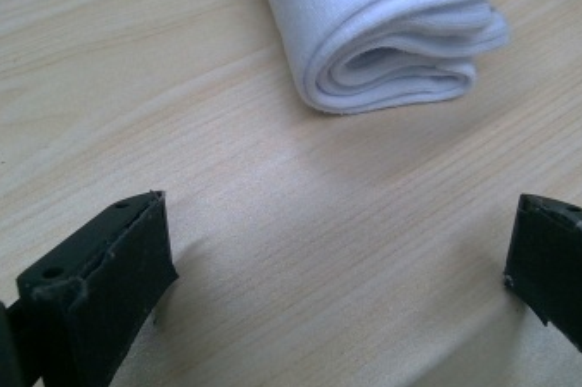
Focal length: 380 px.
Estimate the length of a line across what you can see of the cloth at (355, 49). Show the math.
Actual size ≈ 5.9 cm
Endpoints: (284, 49), (486, 49)
Size in pixels = 486 - 284 = 202 px
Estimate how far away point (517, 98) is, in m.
0.12
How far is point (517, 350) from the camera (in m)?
0.09
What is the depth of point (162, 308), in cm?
9.5
